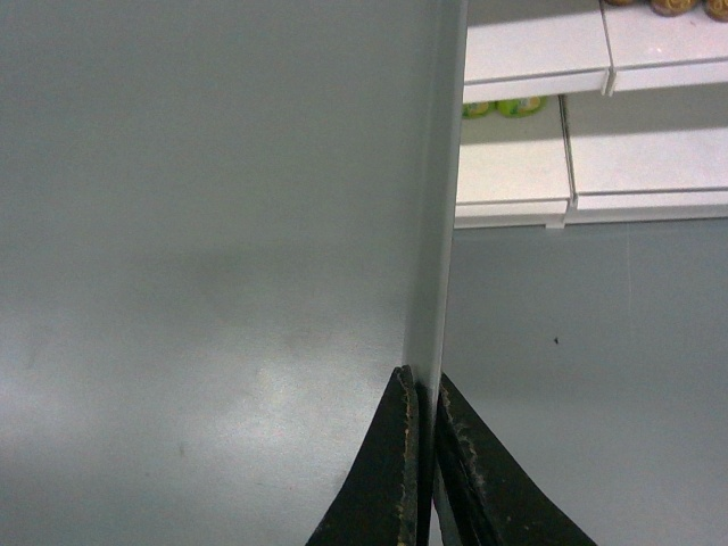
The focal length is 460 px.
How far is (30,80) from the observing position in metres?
0.16

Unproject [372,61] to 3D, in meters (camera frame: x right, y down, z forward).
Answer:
(0.000, -0.064, 0.133)

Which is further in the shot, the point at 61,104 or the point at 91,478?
the point at 61,104

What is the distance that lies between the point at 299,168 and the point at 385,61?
4.2 cm

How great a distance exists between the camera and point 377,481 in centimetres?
6.6

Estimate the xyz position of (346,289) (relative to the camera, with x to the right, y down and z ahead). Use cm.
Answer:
(-0.6, 0.2, 11.3)

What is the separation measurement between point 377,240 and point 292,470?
0.200 feet

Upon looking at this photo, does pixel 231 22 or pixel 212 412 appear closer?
pixel 212 412

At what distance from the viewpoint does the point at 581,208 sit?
0.87 metres

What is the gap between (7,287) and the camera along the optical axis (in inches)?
5.16

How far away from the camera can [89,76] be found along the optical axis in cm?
14.9

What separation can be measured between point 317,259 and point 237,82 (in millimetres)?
66

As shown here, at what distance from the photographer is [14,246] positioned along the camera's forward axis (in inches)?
5.26

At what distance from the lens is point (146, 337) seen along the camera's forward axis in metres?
0.12

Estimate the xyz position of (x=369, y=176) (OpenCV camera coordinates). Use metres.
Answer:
(-0.001, -0.027, 0.119)

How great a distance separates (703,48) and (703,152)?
0.945ft

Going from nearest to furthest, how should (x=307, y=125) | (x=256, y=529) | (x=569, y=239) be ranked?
(x=256, y=529), (x=307, y=125), (x=569, y=239)

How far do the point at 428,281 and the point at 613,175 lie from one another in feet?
3.05

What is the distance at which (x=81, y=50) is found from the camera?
0.504 ft

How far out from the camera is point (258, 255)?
0.12m

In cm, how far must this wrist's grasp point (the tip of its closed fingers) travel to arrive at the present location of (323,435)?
2.5

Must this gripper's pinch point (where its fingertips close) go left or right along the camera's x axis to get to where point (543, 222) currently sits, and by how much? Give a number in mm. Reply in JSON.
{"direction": "right", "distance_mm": 344}

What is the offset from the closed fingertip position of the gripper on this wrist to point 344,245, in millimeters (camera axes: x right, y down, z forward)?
(-16, -32, 15)

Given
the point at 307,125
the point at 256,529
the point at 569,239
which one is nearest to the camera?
the point at 256,529

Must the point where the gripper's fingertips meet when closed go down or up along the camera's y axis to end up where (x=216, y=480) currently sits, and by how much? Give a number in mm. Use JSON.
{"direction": "down", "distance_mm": 27}

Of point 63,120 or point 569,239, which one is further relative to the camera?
point 569,239
